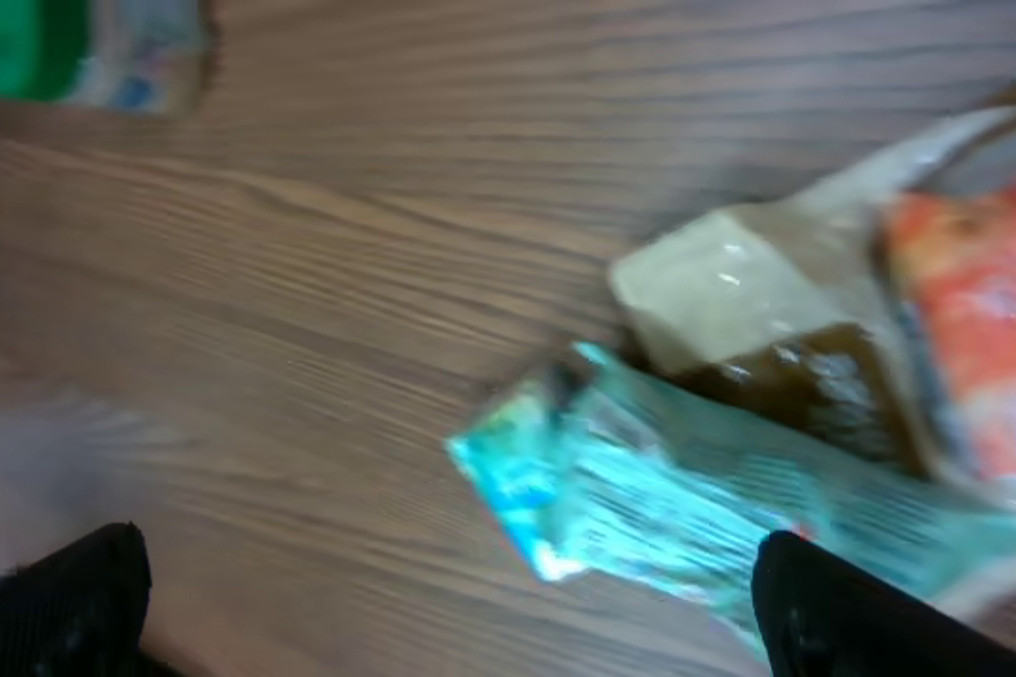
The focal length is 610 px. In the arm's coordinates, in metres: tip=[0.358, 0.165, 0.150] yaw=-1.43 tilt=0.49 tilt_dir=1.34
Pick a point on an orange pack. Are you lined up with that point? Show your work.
Orange pack: at (977, 247)
Where the gripper would land: (638, 346)
Offset right in the picture ≈ 0.081 m
Offset up in the picture ≈ 0.042 m
Picture right, in the arm's axes = (cos(yaw), sin(yaw)) = (cos(-1.43), sin(-1.43)) = (0.140, -0.990)
Picture up, in the arm's axes = (-sin(yaw), cos(yaw)) = (0.990, 0.140)
Move = offset right * picture right + offset up * picture up = 0.081 * (0.140, -0.990) + 0.042 * (0.990, 0.140) = (0.053, -0.074) m
New position = tip + move = (0.358, 0.165) + (0.053, -0.074) = (0.411, 0.091) m
Length of the move = sqrt(0.053^2 + (-0.074)^2) = 0.091 m
Lined up (within 0.02 m)? 0.091 >= 0.02, so no
